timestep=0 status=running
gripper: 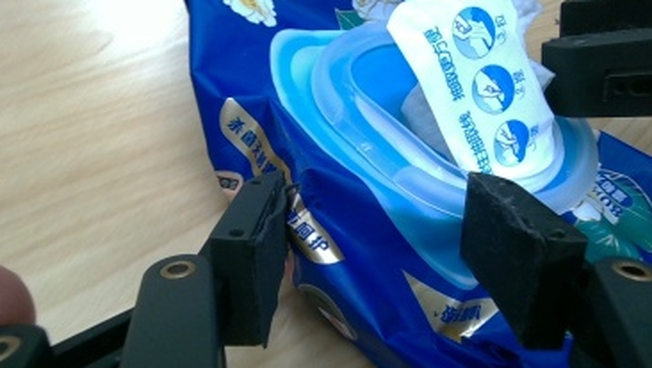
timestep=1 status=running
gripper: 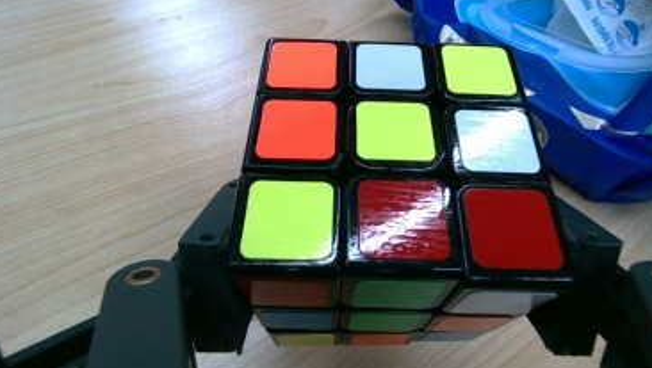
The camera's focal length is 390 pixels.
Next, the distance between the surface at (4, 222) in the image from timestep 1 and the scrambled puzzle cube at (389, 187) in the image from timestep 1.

16.8 centimeters

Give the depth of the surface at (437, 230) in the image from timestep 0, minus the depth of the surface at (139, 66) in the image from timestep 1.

-11.8 centimeters

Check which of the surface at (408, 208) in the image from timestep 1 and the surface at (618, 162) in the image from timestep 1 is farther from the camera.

the surface at (618, 162) in the image from timestep 1

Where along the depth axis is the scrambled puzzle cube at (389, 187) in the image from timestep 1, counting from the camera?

7.1 centimeters

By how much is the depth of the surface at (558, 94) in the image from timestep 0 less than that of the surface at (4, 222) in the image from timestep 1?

3.6 centimeters

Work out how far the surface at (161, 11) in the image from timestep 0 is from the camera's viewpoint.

18.1 centimeters

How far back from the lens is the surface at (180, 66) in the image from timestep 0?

16.5 centimeters

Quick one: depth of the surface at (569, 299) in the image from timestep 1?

7.1 centimeters

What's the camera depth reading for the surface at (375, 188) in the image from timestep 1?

7.1 centimeters

